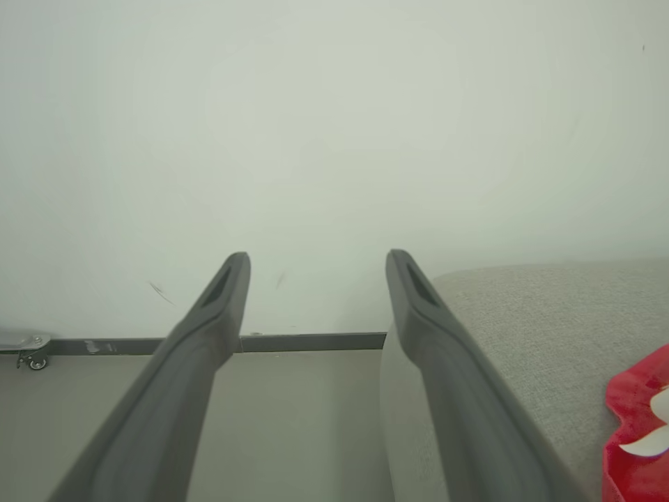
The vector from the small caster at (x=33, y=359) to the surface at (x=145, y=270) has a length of 0.39 meters.
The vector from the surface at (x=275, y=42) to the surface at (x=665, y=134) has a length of 0.66 meters.
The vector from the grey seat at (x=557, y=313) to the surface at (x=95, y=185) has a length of 0.75 meters.
